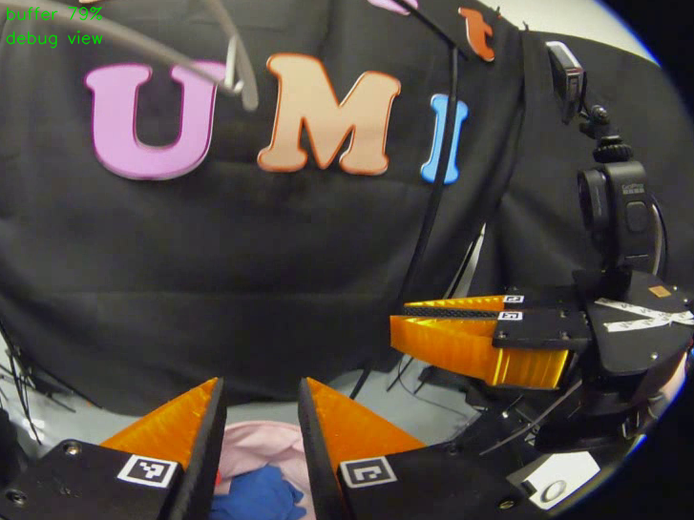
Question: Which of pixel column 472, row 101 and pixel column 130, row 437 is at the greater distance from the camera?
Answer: pixel column 472, row 101

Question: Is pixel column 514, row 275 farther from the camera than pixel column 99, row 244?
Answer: yes

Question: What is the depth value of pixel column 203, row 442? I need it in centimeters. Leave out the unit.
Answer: 7.9

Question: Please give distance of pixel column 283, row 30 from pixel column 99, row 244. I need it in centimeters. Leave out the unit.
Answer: 59.1

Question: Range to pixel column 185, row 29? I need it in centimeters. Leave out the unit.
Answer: 35.0

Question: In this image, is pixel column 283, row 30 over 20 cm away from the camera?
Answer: yes

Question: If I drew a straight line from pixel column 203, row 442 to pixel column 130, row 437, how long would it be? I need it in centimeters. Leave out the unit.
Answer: 2.7

